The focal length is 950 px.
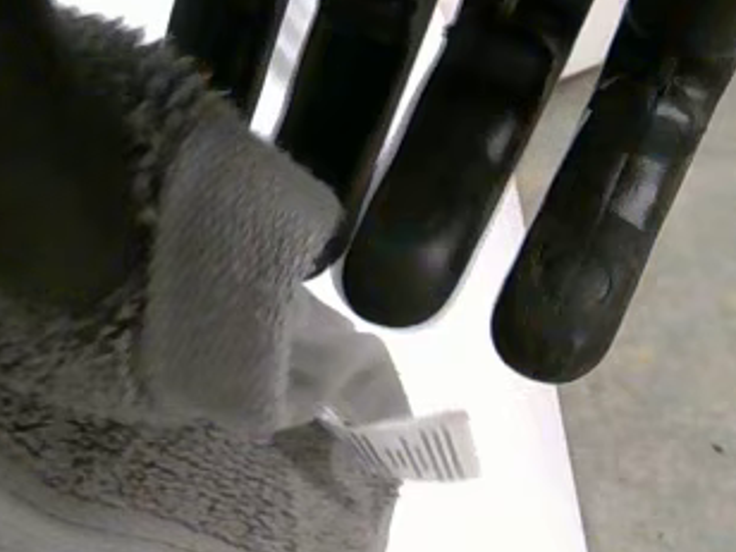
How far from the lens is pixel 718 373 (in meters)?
0.638

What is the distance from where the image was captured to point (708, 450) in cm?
62.6

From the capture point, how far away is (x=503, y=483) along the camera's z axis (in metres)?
0.546

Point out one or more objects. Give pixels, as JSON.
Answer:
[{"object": "small white label", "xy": [416, 443]}]

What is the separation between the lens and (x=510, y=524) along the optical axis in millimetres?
535

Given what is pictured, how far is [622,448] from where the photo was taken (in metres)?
0.650

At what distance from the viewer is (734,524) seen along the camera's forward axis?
60.5 centimetres

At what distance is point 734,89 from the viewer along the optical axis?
2.266 ft

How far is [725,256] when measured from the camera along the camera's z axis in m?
0.659
